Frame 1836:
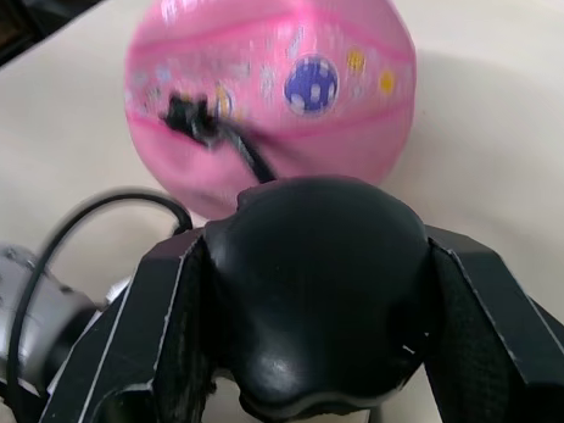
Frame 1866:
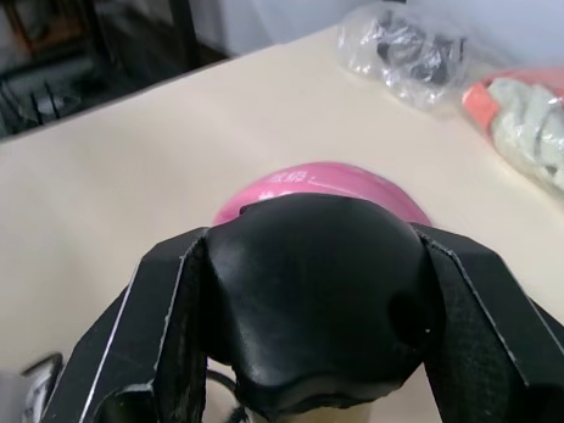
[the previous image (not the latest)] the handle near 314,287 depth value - 0.074 meters
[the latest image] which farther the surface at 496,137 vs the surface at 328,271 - the surface at 496,137
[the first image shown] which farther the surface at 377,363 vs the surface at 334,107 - the surface at 334,107
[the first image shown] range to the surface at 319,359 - 0.069 meters
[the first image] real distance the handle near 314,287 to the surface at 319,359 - 0.011 meters
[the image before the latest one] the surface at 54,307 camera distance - 0.217 meters
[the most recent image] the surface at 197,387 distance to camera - 0.074 meters
